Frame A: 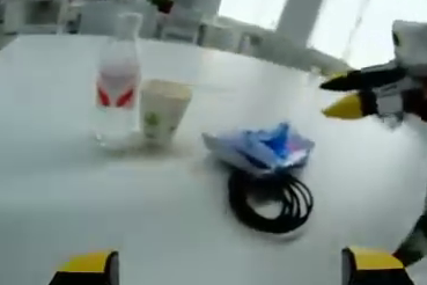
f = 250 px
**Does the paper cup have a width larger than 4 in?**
no

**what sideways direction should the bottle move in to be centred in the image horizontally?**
right

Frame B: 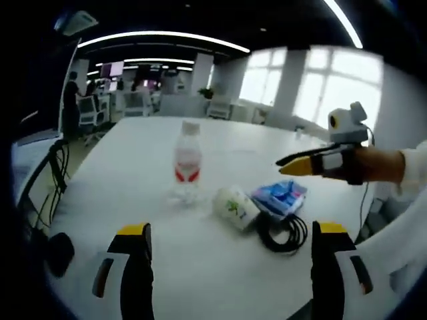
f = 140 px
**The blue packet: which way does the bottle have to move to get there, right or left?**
right

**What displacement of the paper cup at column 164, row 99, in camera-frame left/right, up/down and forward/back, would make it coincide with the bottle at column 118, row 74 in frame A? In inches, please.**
1.9 in left, 0.9 in up and 1.8 in back

